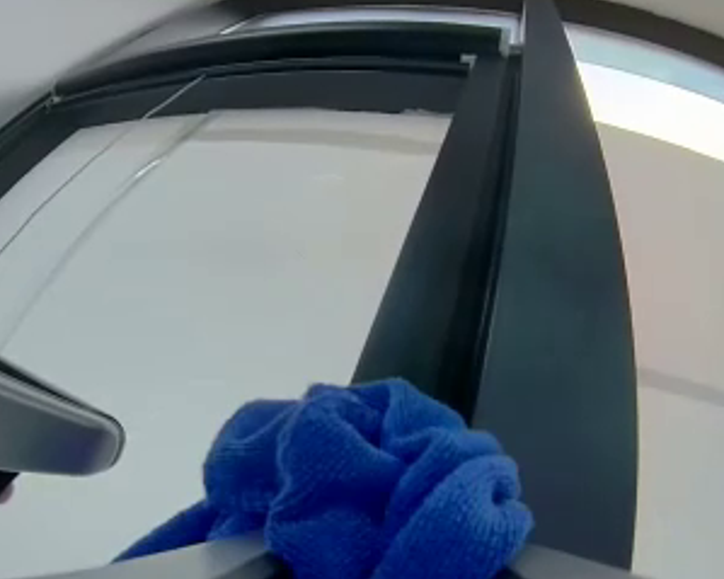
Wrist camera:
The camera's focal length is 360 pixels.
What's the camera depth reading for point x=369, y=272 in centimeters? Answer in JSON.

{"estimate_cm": 29.5}

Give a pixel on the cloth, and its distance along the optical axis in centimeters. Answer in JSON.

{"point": [388, 507], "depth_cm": 7.6}

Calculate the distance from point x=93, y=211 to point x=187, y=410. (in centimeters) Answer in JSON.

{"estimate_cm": 35.9}

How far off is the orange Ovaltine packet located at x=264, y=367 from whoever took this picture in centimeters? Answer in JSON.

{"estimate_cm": null}

